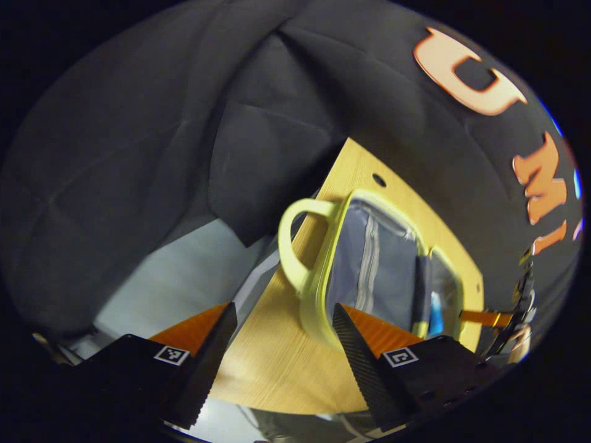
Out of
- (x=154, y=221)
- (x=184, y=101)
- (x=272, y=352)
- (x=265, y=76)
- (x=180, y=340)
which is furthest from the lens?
(x=154, y=221)

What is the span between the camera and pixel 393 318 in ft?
0.806

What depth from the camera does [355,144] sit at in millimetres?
625

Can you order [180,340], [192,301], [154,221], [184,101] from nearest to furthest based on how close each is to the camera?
[180,340]
[184,101]
[154,221]
[192,301]

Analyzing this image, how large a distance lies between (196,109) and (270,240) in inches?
34.36

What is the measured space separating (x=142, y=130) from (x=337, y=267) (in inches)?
19.53

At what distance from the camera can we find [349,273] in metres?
0.278

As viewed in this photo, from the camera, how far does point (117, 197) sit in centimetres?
35.5

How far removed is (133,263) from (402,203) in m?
1.087

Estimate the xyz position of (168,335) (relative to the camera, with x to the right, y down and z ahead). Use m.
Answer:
(-0.072, 0.075, 0.078)

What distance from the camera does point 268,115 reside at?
0.590 m

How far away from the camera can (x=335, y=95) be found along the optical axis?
0.504 m

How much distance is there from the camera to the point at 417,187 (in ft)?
2.139

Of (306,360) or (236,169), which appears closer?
(306,360)

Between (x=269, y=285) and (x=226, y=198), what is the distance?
0.709 meters

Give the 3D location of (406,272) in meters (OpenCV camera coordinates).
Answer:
(0.206, 0.105, 0.312)

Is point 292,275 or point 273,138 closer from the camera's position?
point 292,275

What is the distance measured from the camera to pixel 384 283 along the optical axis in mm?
285

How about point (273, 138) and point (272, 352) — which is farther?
point (273, 138)

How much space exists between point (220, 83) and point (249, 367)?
2.155 ft

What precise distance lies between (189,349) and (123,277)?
0.900m

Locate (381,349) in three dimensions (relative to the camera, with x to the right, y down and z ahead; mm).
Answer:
(46, 75, 74)

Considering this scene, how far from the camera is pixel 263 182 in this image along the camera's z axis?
0.814 metres
